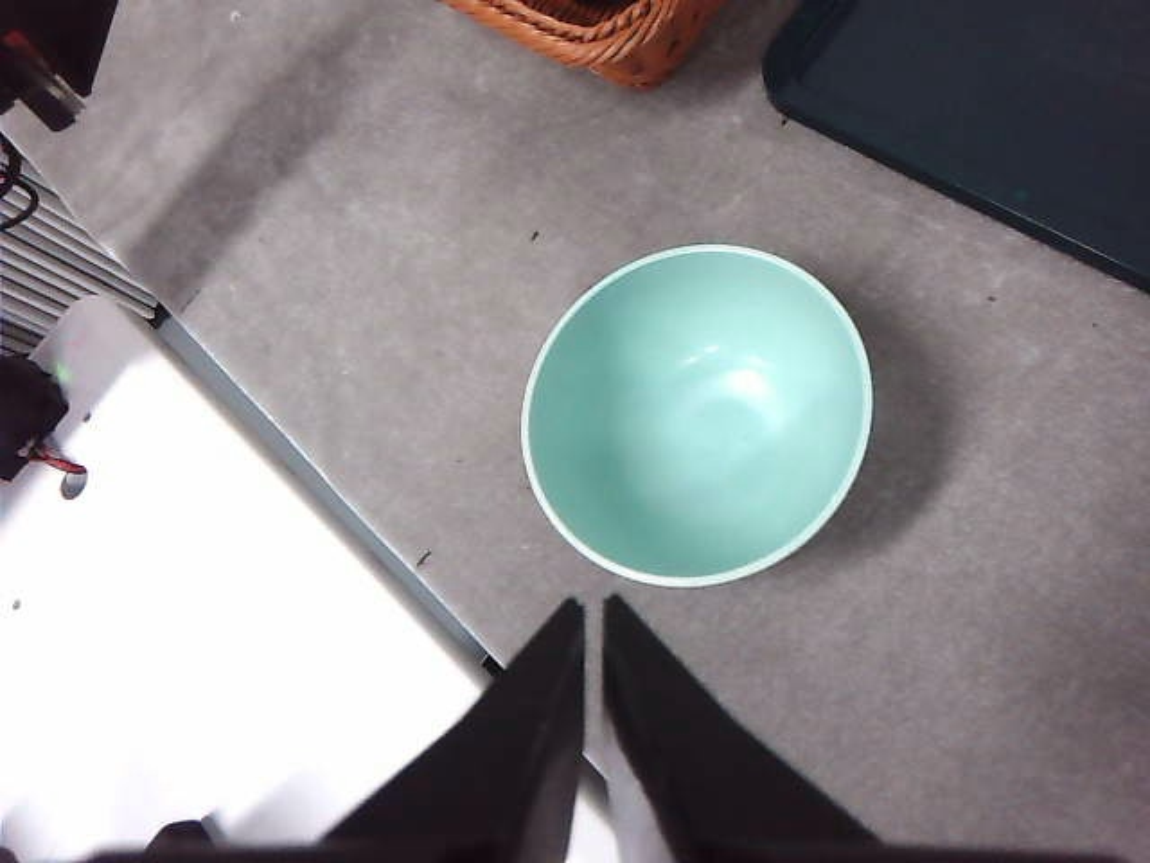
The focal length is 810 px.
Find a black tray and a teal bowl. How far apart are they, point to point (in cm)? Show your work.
Black tray: pixel (1008, 103), depth ≈ 31.5 cm
Teal bowl: pixel (696, 403), depth ≈ 32.5 cm
Difference in the image plane ≈ 16.7 cm
Depth difference = 32.5 - 31.5 = 1.0 cm
Total distance = sqrt(difference in the image plane^2 + depth difference^2) = sqrt(16.7^2 + 1.0^2) = 16.7 cm
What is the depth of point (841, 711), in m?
0.277
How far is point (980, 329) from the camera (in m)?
0.298
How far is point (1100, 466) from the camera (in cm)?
27.1
